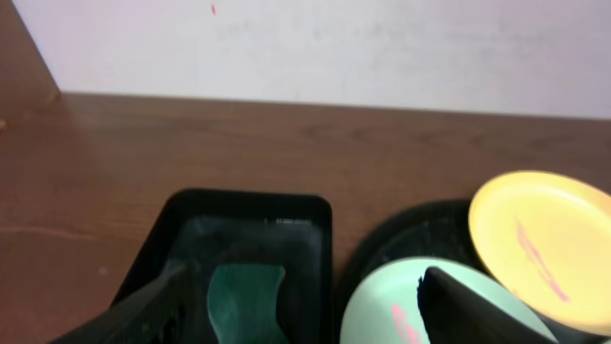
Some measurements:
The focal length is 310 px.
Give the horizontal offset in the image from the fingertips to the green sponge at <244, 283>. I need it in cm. left by 5.7 cm
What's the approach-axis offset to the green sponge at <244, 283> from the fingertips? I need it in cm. approximately 13.9 cm
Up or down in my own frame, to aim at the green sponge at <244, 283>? down
